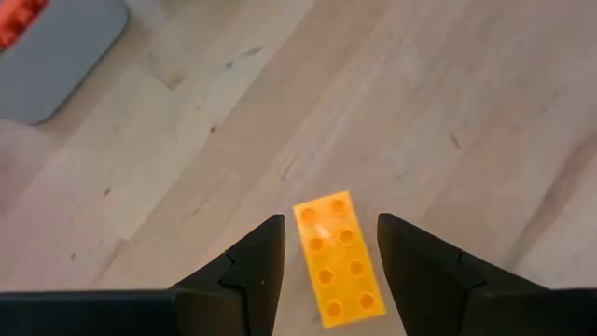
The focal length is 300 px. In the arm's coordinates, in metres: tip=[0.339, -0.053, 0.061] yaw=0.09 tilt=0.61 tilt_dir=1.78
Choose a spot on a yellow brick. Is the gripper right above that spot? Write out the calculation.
Yellow brick: pixel (338, 259)
Where the gripper would land: (329, 231)
Error right in the picture ≈ 0.005 m
Error up in the picture ≈ -0.014 m
Picture right, in the arm's axes = (cos(yaw), sin(yaw)) = (cos(0.09), sin(0.09)) = (0.996, 0.090)
Picture up, in the arm's axes = (-sin(yaw), cos(yaw)) = (-0.090, 0.996)
Move = error right * picture right + error up * picture up = 0.005 * (0.996, 0.090) + (-0.014) * (-0.090, 0.996) = (0.006, -0.013) m
Goal = tip + move = (0.339, -0.053) + (0.006, -0.013) = (0.345, -0.066) m
Distance to move = sqrt(0.006^2 + (-0.013)^2) = 0.014 m
Lined up (within 0.02 m)? 0.014 < 0.02, so yes
